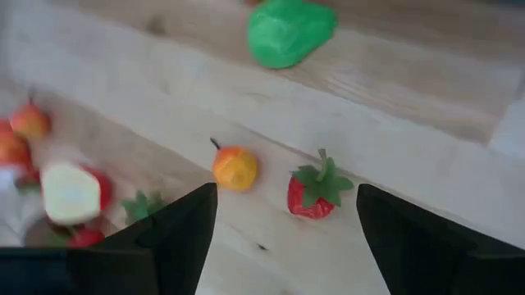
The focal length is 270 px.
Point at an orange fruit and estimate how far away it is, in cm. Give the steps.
Location: (235, 167)
Edge pixels: (213, 162), (257, 175)
Size in pixels = sqrt((257 - 213)**2 + (175 - 162)**2) = 46 px
Physical size ~ 3.2 cm
Distance from the camera = focal length * physical size / size in pixels = 270 * 3.2 / 46 = 18.8 cm
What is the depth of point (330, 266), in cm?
17.9
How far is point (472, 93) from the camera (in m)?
0.151
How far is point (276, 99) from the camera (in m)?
0.195
